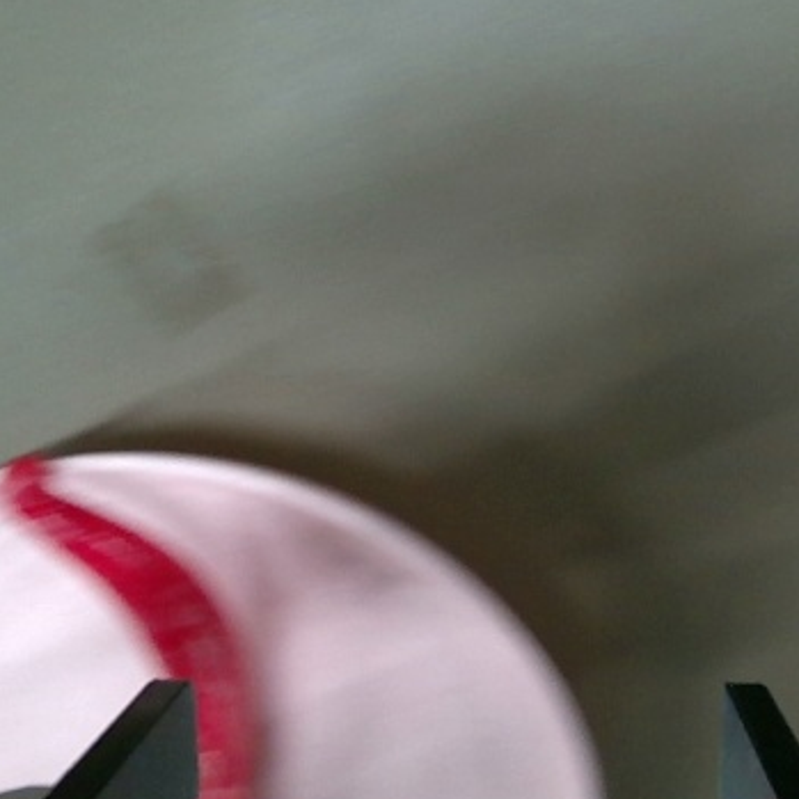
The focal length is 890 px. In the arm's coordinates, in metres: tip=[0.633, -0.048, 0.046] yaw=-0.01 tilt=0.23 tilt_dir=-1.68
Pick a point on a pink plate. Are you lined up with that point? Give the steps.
Pink plate: pixel (397, 724)
Where the gripper would land: (473, 608)
Error right in the picture ≈ -0.021 m
Error up in the picture ≈ -0.036 m
Picture right, in the arm's axes = (cos(yaw), sin(yaw)) = (cos(-0.01), sin(-0.01)) = (1.000, -0.010)
Picture up, in the arm's axes = (-sin(yaw), cos(yaw)) = (0.010, 1.000)
Move = error right * picture right + error up * picture up = -0.021 * (1.000, -0.010) + (-0.036) * (0.010, 1.000) = (-0.021, -0.036) m
Target = tip + move = (0.633, -0.048) + (-0.021, -0.036) = (0.612, -0.084) m
Length of the move = sqrt((-0.021)^2 + (-0.036)^2) = 0.042 m
Lined up (within 0.02 m)? 0.042 >= 0.02, so no
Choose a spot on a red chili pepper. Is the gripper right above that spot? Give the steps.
Red chili pepper: pixel (168, 610)
Where the gripper would land: (473, 608)
Error right in the picture ≈ -0.072 m
Error up in the picture ≈ -0.006 m
Picture right, in the arm's axes = (cos(yaw), sin(yaw)) = (cos(-0.01), sin(-0.01)) = (1.000, -0.010)
Picture up, in the arm's axes = (-sin(yaw), cos(yaw)) = (0.010, 1.000)
Move = error right * picture right + error up * picture up = -0.072 * (1.000, -0.010) + (-0.006) * (0.010, 1.000) = (-0.072, -0.005) m
Target = tip + move = (0.633, -0.048) + (-0.072, -0.005) = (0.561, -0.053) m
Length of the move = sqrt((-0.072)^2 + (-0.005)^2) = 0.072 m
Lined up (within 0.02 m)? 0.072 >= 0.02, so no
